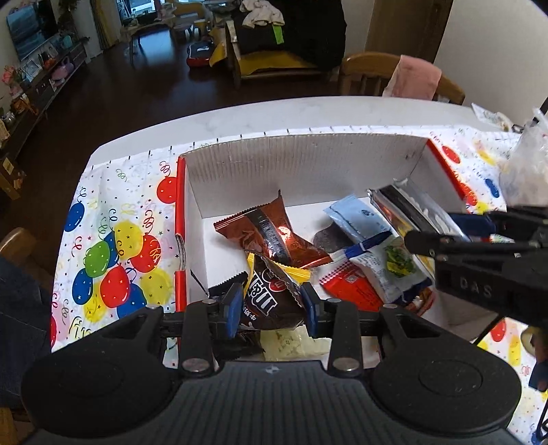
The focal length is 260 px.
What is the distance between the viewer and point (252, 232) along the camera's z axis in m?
0.247

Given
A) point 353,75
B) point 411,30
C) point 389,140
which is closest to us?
point 389,140

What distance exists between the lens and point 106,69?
90.24 inches

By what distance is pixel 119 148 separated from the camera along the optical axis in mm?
385

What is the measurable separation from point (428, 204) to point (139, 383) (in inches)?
8.95

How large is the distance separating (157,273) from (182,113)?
66.56 inches

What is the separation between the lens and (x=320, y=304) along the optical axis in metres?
0.109

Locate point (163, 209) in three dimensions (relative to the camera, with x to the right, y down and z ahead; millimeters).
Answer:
(-141, -24, 317)

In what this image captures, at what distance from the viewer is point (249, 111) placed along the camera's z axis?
1.414 ft

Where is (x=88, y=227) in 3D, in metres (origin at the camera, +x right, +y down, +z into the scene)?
(-0.263, -0.001, 0.301)

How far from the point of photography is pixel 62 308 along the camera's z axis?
239 mm

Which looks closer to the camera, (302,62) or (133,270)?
(133,270)

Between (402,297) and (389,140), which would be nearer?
(402,297)

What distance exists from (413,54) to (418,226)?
2617 mm

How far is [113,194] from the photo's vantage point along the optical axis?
31.4cm

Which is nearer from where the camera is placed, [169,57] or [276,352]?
[276,352]

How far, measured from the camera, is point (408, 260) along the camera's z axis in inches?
8.85

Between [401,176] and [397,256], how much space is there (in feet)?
0.434

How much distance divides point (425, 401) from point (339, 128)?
43.7 centimetres

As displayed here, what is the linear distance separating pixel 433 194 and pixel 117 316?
0.392 meters

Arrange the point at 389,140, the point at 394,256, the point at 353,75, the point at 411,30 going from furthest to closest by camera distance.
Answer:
the point at 411,30
the point at 353,75
the point at 389,140
the point at 394,256

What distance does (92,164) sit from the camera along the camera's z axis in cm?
36.6

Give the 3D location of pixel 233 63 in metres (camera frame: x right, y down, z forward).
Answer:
(-0.275, -1.197, 1.578)
